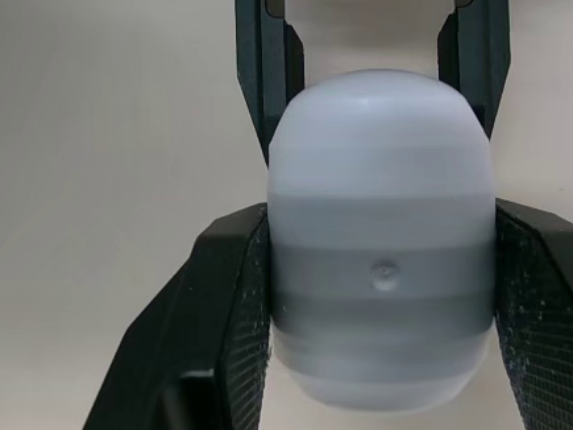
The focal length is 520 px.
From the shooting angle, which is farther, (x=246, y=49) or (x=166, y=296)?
(x=246, y=49)

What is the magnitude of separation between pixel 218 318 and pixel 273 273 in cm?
2.6

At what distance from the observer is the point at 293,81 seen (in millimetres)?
136

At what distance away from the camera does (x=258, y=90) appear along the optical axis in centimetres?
12.5

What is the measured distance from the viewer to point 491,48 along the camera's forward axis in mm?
113

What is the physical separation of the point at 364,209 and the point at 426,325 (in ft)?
0.07

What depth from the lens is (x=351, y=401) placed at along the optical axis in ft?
0.29

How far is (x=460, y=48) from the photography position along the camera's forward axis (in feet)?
0.37

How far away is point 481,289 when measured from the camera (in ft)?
0.28

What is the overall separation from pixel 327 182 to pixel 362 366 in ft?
0.10

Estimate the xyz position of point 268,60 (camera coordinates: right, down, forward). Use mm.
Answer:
(-4, -38, 125)

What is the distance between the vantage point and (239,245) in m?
0.07

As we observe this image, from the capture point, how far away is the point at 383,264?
0.08 metres

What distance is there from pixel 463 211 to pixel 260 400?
0.04 meters

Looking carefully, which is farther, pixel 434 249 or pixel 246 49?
pixel 246 49

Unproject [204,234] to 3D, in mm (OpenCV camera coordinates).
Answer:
(-12, 3, 79)

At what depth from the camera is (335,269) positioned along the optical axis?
0.273 feet

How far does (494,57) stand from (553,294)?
6.8cm

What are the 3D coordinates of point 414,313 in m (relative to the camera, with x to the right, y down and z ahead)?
(0.020, 0.016, 0.082)

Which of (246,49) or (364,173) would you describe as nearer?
(364,173)

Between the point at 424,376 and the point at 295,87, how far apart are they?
0.08m
